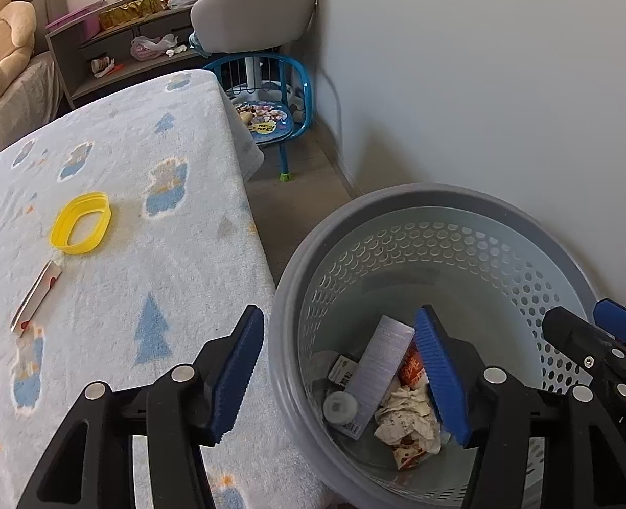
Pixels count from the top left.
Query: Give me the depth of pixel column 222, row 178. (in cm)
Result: approx. 29.6 cm
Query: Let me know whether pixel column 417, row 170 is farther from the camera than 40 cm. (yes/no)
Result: yes
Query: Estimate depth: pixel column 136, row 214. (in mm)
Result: approx. 272 mm
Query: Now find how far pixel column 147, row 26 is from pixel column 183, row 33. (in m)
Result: approx. 0.202 m
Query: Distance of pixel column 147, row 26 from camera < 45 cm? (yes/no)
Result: no
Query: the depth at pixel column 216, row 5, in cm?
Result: approx. 59.4 cm
